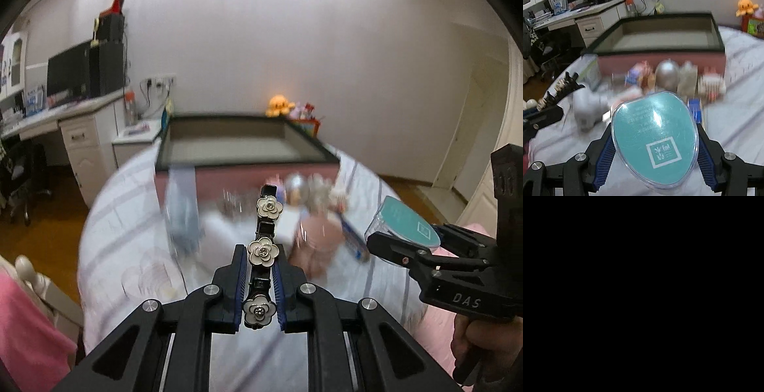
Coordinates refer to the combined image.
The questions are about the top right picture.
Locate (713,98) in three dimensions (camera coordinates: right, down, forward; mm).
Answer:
(102, 2, 214)

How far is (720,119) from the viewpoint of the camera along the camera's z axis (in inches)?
7.51

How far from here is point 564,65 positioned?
1.963 metres

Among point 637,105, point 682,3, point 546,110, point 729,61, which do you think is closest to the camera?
point 637,105

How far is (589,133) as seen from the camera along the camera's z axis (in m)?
0.218

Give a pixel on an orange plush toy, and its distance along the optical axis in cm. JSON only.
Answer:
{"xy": [746, 6], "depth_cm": 86.8}

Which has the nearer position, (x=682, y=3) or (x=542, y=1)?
(x=682, y=3)

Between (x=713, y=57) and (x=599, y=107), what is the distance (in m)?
0.193

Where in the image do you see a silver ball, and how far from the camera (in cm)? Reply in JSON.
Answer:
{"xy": [667, 73], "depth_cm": 23.7}

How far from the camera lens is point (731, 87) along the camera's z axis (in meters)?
0.227

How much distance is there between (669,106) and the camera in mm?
100

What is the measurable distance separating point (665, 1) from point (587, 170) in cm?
158.2

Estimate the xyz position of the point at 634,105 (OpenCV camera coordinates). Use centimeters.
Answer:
(-0.6, 0.5, 10.3)

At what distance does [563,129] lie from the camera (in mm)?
232

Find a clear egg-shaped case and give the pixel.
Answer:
(655, 142)

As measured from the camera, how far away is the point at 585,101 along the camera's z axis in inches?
8.20

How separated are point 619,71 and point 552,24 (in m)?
1.645

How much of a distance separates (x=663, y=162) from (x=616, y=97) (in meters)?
0.147

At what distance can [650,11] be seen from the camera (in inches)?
56.45

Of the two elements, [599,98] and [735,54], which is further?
[735,54]
